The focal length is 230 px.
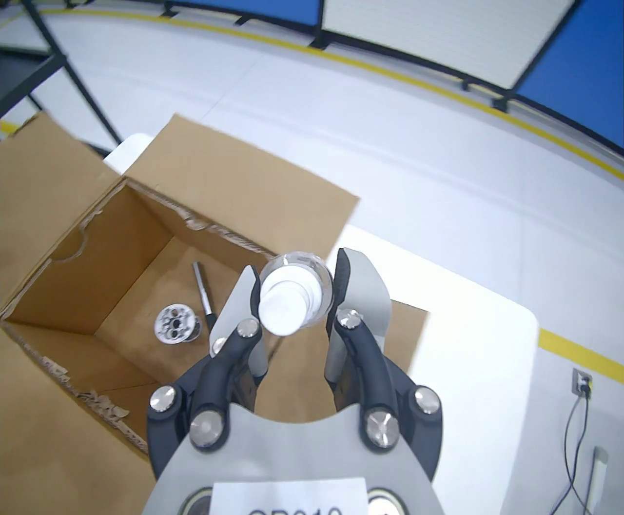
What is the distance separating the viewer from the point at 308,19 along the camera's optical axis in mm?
1730

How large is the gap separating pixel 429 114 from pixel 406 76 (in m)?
0.436

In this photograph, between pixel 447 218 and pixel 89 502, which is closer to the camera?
pixel 89 502

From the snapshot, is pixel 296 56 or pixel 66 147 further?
pixel 296 56

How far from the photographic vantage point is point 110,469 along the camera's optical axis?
19.6 cm

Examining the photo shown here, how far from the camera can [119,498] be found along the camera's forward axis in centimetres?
18.7

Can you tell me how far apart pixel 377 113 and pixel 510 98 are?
1.073 m

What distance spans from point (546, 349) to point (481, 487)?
3.695ft

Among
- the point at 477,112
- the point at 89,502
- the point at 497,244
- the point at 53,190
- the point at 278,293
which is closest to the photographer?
the point at 278,293

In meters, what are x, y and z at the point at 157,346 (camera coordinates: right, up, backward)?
(-0.239, -0.142, -0.381)

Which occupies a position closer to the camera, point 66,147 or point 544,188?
point 66,147

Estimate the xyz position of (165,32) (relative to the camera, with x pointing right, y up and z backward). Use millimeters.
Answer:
(-1188, 1937, -1836)

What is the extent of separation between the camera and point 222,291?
0.421 m

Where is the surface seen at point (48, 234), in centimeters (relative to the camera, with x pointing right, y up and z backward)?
(-32.4, 3.1, -28.1)

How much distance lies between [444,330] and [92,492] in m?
0.497

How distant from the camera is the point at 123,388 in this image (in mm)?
290

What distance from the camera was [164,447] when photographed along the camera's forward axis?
2.42 inches

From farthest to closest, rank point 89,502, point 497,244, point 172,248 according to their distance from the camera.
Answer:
point 497,244
point 172,248
point 89,502

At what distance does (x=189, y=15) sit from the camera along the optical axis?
1973 millimetres

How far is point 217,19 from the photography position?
195.4 cm

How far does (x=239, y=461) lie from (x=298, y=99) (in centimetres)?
189.8

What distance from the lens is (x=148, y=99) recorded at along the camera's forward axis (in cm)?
149.2

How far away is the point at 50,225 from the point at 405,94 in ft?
6.849
